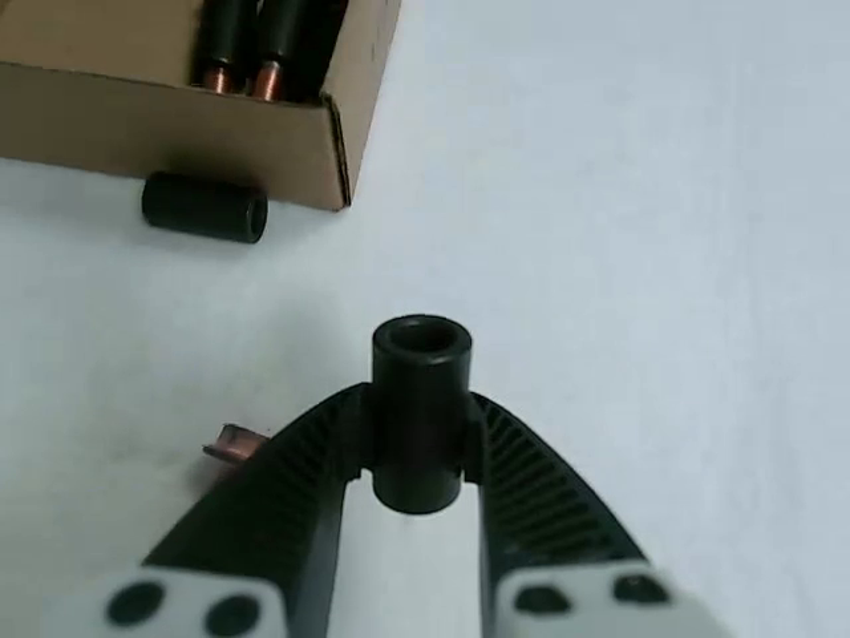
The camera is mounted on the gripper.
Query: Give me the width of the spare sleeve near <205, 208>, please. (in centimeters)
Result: 1.8 centimeters
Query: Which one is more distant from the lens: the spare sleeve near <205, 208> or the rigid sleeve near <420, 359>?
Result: the spare sleeve
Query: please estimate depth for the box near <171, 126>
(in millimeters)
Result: 172 millimeters
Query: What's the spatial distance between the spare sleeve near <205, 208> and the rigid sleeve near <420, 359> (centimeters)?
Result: 10.5 centimeters
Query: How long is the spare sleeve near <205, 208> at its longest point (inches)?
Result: 1.5 inches
